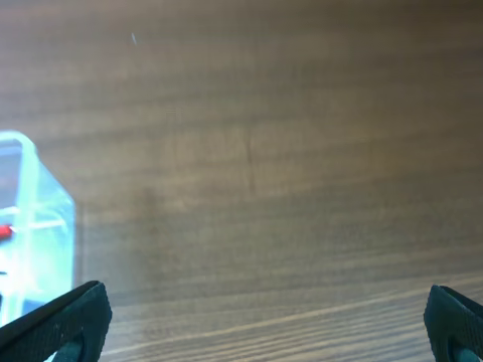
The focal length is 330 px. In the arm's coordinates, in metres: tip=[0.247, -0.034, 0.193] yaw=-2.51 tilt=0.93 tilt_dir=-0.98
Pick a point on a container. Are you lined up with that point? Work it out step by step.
Container: at (4, 190)
Where the gripper would land if lowered vertically: (252, 338)
Error right in the image ≈ -0.263 m
Error up in the image ≈ 0.137 m
Image right, in the arm's axes = (cos(yaw), sin(yaw)) = (cos(-2.51), sin(-2.51)) = (-0.807, -0.590)
Image up, in the arm's axes = (-sin(yaw), cos(yaw)) = (0.590, -0.807)
Move = error right × image right + error up × image up = -0.263 × (-0.807, -0.590) + 0.137 × (0.590, -0.807) = (0.293, 0.045) m
Goal = tip + move = (0.247, -0.034) + (0.293, 0.045) = (0.540, 0.011) m
Distance to move = √(0.293² + 0.045²) = 0.296 m
Lined up (within 0.02 m)? 0.296 ≥ 0.02, so no
